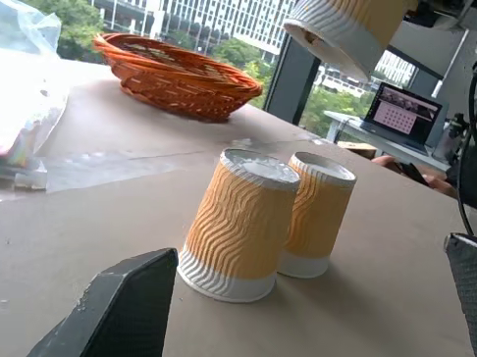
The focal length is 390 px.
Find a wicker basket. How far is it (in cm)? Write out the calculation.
Location: (169, 77)
Edge pixels: (105, 57), (247, 102)
Size in the image = sqrt((247 - 105)^2 + (102 - 57)^2) = 149 px
Actual size: about 21.5 cm
Depth = focal length * actual size / size in the image = 390 * 21.5 / 149 = 56.3 cm
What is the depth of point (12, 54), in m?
0.473
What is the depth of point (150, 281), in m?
0.082
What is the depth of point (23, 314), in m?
0.177
